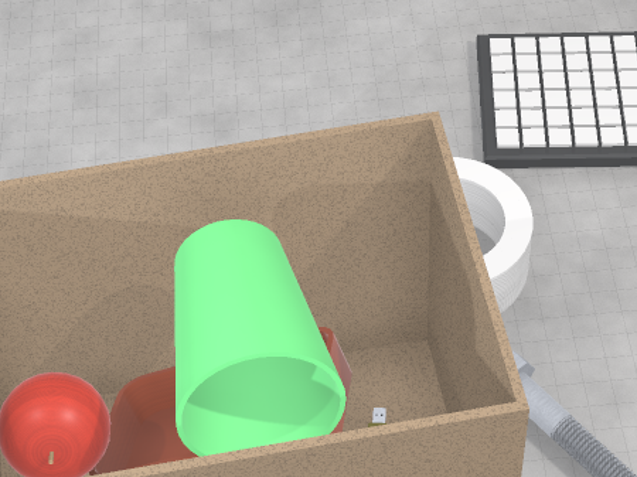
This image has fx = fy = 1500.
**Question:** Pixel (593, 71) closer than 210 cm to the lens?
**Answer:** yes

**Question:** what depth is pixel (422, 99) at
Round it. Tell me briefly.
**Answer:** Depth: 115 cm.

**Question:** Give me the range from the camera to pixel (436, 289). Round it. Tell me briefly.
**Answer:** 93 cm, roughly.

